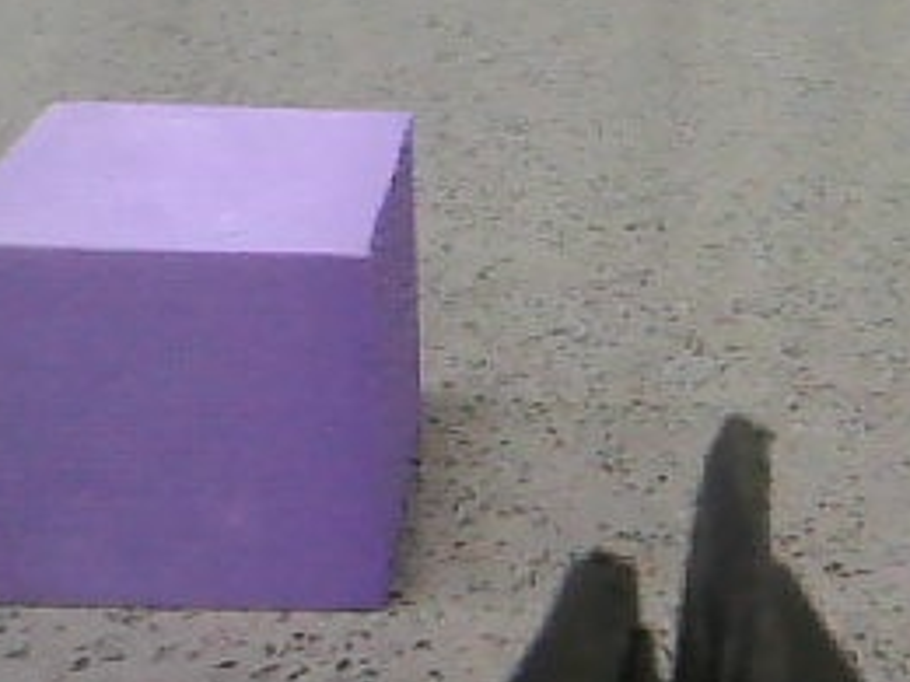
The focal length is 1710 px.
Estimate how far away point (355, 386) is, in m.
0.247
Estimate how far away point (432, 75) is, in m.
0.502
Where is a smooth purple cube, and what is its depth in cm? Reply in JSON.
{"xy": [190, 354], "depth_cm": 24.2}
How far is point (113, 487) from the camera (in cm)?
25.0
